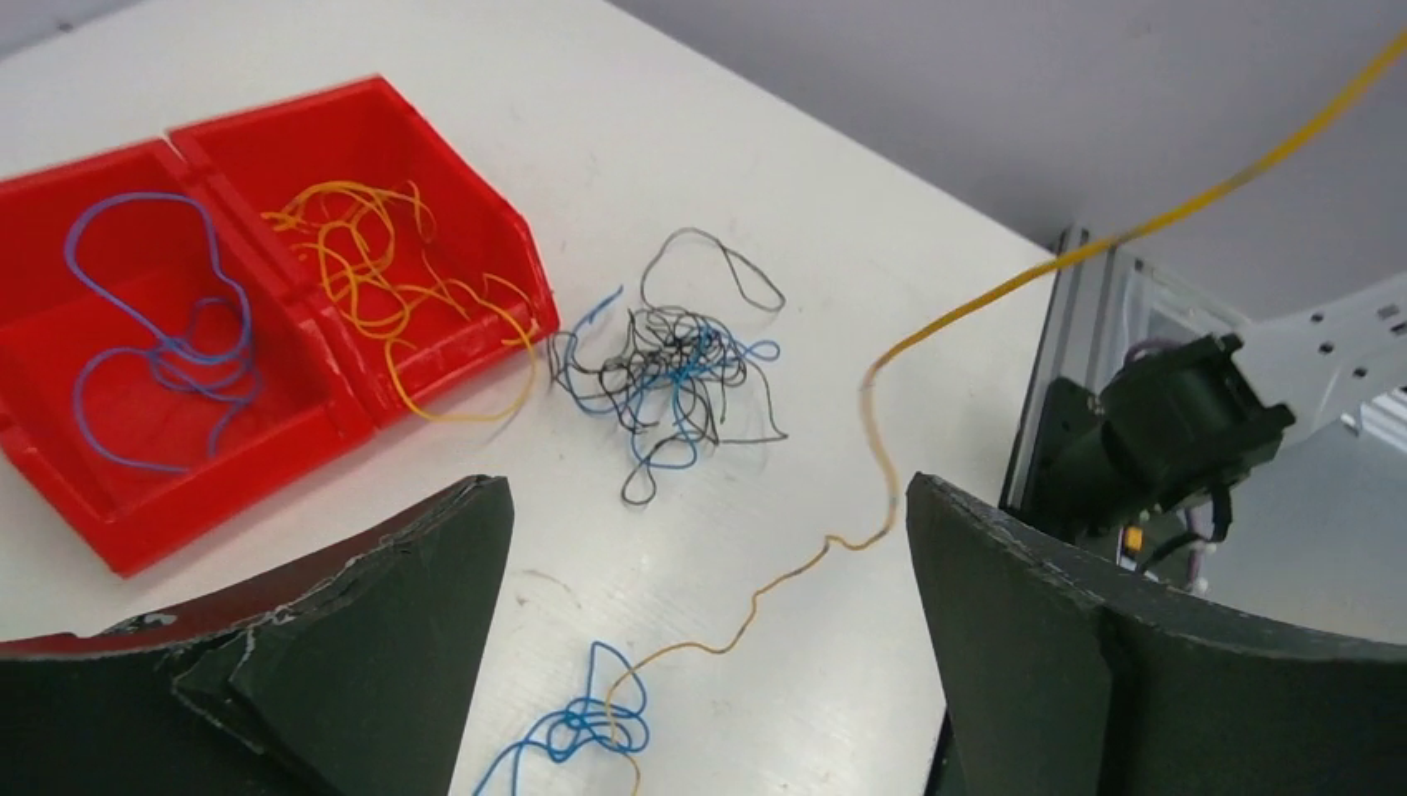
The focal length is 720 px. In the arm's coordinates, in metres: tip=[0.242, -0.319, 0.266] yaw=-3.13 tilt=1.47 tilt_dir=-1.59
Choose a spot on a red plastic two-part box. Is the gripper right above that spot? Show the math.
Red plastic two-part box: pixel (349, 133)
Where the gripper would land: (568, 716)
Offset right in the image ≈ -0.171 m
Offset up in the image ≈ 0.301 m
Image right, in the arm's axes = (cos(yaw), sin(yaw)) = (cos(-3.13), sin(-3.13)) = (-1.000, -0.012)
Image up, in the arm's axes = (-sin(yaw), cos(yaw)) = (0.012, -1.000)
Move = offset right × image right + offset up × image up = -0.171 × (-1.000, -0.012) + 0.301 × (0.012, -1.000) = (0.175, -0.299) m
Goal = tip + move = (0.242, -0.319) + (0.175, -0.299) = (0.417, -0.618) m
Distance to move = √(0.175² + (-0.299)²) = 0.346 m
Lined up (within 0.02 m)? 0.346 ≥ 0.02, so no
